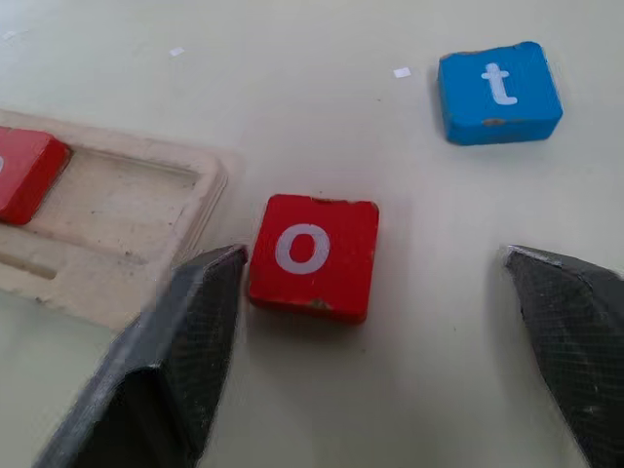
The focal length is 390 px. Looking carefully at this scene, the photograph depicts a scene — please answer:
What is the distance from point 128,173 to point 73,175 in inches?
0.78

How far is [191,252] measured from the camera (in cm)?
10.8

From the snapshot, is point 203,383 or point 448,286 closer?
point 203,383

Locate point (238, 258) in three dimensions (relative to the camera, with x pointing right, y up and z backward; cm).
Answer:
(-1.7, -0.6, -9.7)

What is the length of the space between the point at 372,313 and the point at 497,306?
3.1cm

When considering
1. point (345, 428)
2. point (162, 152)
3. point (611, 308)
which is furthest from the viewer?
point (162, 152)

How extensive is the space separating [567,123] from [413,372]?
0.09m

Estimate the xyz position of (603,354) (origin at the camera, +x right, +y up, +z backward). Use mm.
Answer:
(49, -20, -63)

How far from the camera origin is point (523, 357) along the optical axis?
0.09 m

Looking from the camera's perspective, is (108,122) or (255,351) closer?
(255,351)

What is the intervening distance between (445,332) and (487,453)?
0.03 m

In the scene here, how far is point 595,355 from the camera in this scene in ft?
0.21

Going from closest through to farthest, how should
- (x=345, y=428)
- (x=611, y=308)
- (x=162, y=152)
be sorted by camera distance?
(x=611, y=308)
(x=345, y=428)
(x=162, y=152)

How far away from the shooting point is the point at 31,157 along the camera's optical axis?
0.12 m

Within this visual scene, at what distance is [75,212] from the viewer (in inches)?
4.74

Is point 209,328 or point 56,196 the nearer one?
point 209,328

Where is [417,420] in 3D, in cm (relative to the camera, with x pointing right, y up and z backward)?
(2.5, -4.2, -8.7)

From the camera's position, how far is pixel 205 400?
7.1cm

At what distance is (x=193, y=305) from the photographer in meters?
0.07

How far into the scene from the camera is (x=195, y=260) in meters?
0.08

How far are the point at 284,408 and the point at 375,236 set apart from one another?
46 mm

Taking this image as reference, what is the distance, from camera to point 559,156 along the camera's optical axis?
4.43 inches

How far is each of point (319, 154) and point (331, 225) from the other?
0.03 meters
